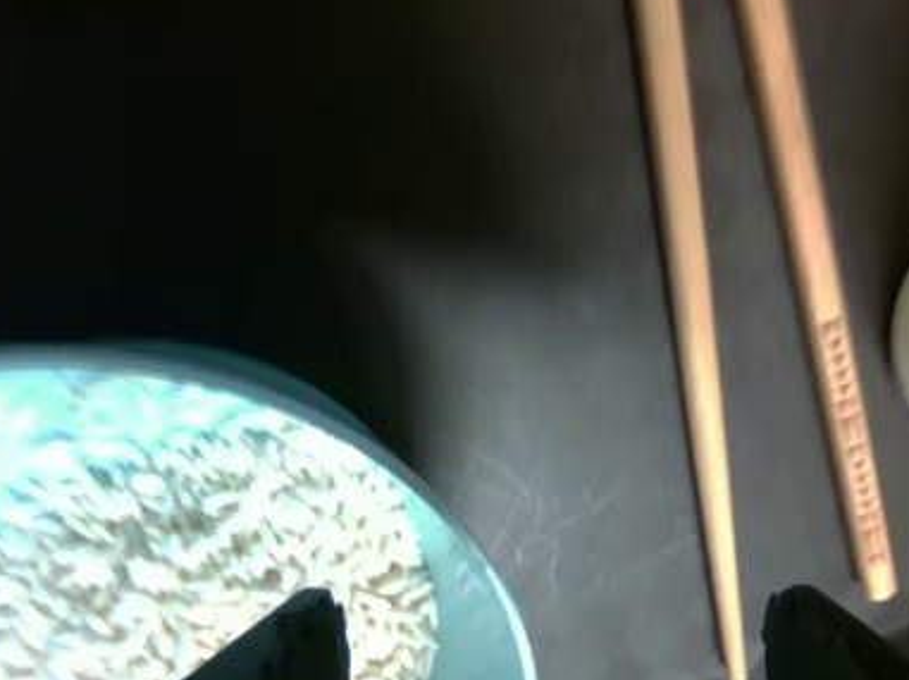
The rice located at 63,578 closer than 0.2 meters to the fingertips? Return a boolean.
true

